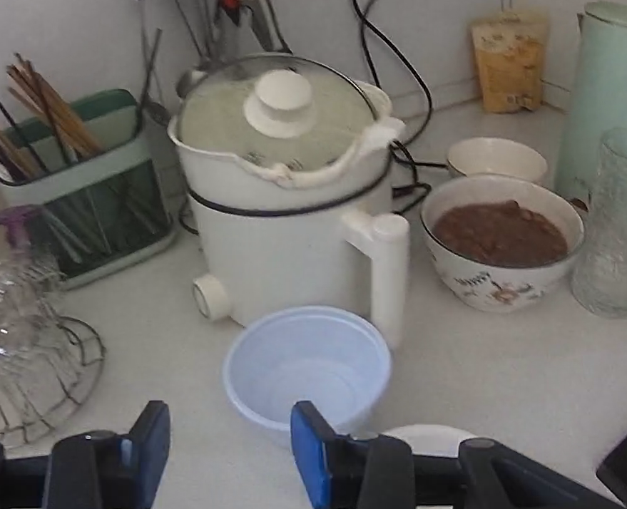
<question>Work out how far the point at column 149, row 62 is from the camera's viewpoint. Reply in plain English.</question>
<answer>From where the picture was taken, the point at column 149, row 62 is about 0.559 m away.</answer>
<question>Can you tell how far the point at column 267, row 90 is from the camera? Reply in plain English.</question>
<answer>Measured from the camera, the point at column 267, row 90 is 0.381 m away.</answer>
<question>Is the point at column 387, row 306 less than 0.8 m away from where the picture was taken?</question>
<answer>yep</answer>
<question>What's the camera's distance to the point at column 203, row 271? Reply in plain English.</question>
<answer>The point at column 203, row 271 is at a depth of 0.539 m.</answer>
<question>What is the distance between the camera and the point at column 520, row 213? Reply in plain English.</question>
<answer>Relative to the camera, the point at column 520, row 213 sits at a depth of 0.493 m.</answer>
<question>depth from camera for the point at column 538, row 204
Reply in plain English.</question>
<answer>The estimated depth of the point at column 538, row 204 from the camera is 0.484 m.</answer>
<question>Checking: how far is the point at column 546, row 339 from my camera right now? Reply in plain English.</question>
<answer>The z-distance from the camera to the point at column 546, row 339 is 0.425 m.</answer>
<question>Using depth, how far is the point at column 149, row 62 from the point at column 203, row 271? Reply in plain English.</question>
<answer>The vector from the point at column 149, row 62 to the point at column 203, row 271 has a length of 0.253 m.</answer>
